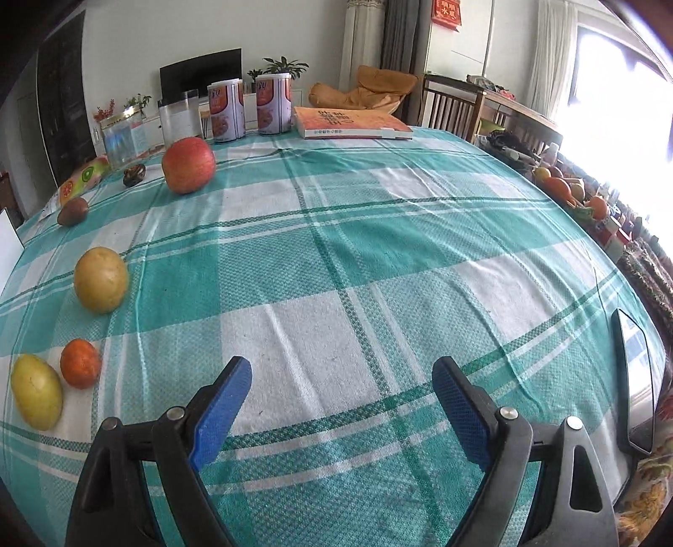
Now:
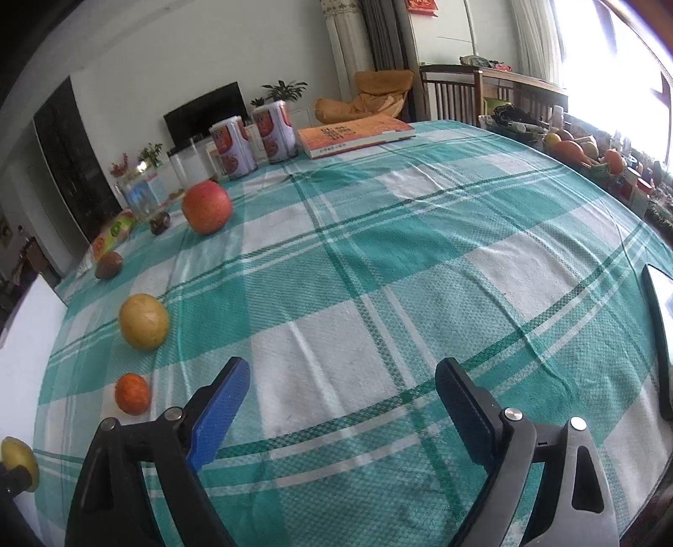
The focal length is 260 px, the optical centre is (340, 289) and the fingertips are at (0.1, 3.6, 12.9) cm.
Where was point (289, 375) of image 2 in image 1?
[262, 364]
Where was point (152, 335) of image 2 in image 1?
[108, 296]
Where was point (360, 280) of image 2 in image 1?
[346, 271]
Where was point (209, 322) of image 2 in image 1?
[174, 291]
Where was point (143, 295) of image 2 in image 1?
[104, 249]
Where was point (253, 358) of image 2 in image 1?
[221, 339]
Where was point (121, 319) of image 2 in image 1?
[77, 273]
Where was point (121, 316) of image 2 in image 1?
[78, 270]
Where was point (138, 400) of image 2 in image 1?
[85, 371]
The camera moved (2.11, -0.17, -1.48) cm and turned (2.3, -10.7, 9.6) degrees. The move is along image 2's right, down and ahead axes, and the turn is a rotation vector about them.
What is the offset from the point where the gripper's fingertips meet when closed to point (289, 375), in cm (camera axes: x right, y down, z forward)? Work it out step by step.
In image 1: (262, 364)
Lens distortion: small
Corrected for the turn = (262, 364) rotated by (-2.3, 10.7, -9.6) degrees = (326, 381)
Parallax in x = 326 - 289 = 37 px
Pixels from centre = 326 - 340 = -14 px
Depth = (focal length * move right - pixels from centre * move ahead) / parallax = (260 * 2.11 - (-14) * (-1.48)) / 37 = (548.6 - 20.72) / 37 = 527.88 / 37 = 14.3 cm
Right of the camera ~ -3.0 cm
Down from the camera ~ 5.0 cm
From the fingertips = (right, down, depth) - fingertips = (-3.0, 5.0, 14.3) - (0.1, 3.6, 12.9) = (-3.1, 1.4, 1.4) cm
If I closed now, would that point be between the fingertips? maybe
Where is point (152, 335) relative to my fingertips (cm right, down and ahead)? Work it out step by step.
In image 1: (108, 296)
Lens distortion: too large to triangulate
Depth ~ 16.7 cm
Right of the camera ~ -15.3 cm
Down from the camera ~ 3.7 cm
From the fingertips = (right, down, depth) - fingertips = (-15.3, 3.7, 16.7) - (0.1, 3.6, 12.9) = (-15.4, 0.1, 3.8) cm
If I closed now, would that point be between the fingertips? no
